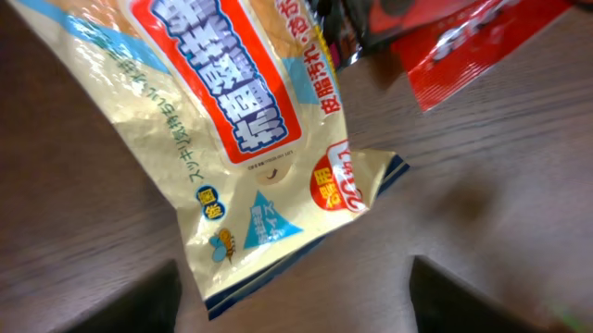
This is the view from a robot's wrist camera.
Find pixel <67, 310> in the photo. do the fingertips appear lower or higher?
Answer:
Higher.
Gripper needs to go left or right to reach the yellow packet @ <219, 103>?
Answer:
Left.
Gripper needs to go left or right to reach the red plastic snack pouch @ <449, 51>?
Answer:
Right.
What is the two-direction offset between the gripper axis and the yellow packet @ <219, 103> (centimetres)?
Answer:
3.7 cm left; 3.6 cm up.
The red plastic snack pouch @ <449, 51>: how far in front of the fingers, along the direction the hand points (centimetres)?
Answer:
Approximately 11.1 cm.
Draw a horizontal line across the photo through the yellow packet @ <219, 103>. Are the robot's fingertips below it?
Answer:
Yes.
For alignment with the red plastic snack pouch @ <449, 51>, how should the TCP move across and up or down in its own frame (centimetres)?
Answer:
8.7 cm right; 5.7 cm up.
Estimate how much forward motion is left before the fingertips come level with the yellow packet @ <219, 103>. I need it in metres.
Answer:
Approximately 0.074 m.
